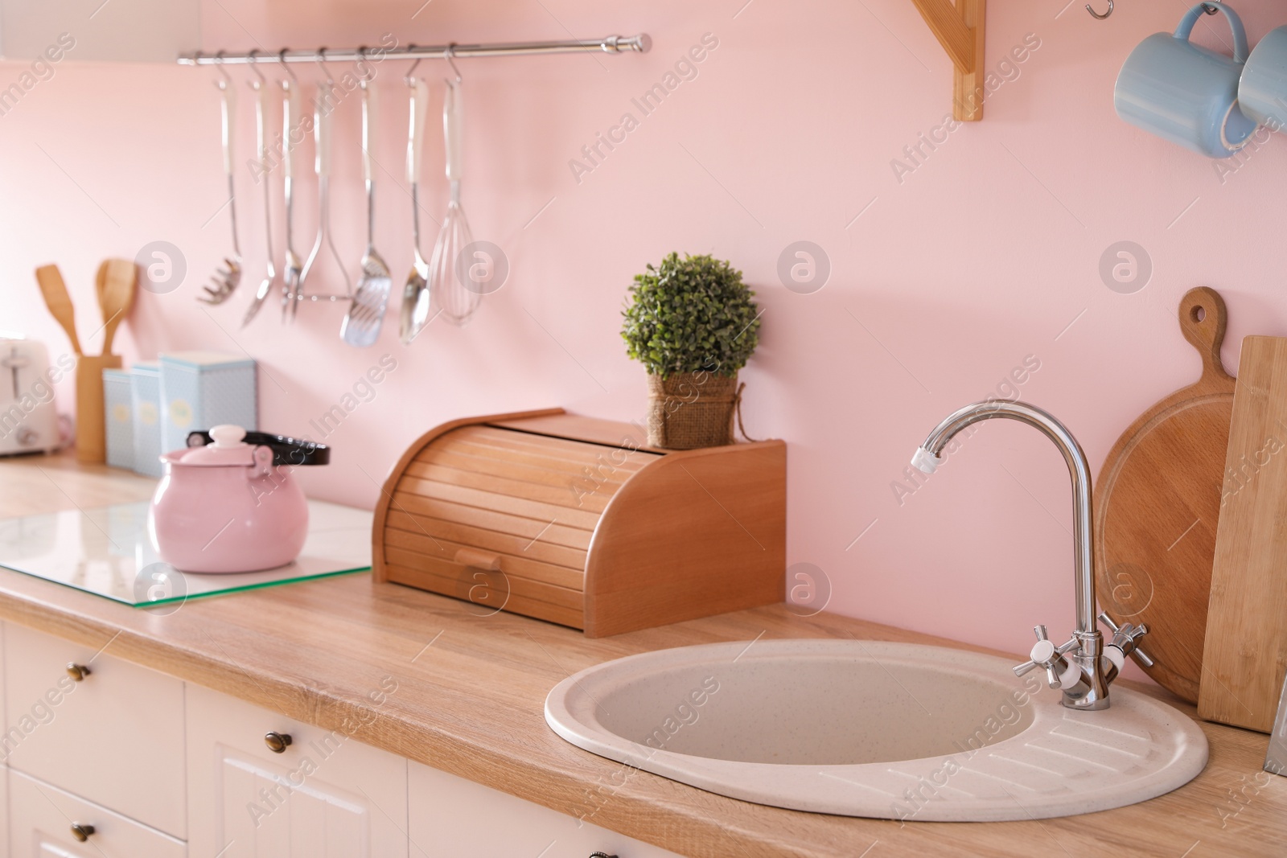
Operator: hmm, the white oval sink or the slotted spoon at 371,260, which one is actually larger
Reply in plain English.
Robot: Of the white oval sink and the slotted spoon at 371,260, the bigger one in real life is the white oval sink.
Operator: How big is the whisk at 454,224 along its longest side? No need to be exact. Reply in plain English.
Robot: Lengthwise, the whisk at 454,224 comes in at around 0.3 m.
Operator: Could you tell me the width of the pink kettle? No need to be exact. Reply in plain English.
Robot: The estimated width of the pink kettle is 0.2 m.
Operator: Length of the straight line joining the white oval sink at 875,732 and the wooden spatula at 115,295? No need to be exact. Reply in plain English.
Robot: Measured in 3D, the distance from the white oval sink at 875,732 to the wooden spatula at 115,295 is 1.4 m.
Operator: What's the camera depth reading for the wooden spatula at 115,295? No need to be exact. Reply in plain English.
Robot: The distance from the camera to the wooden spatula at 115,295 is 2.7 m.
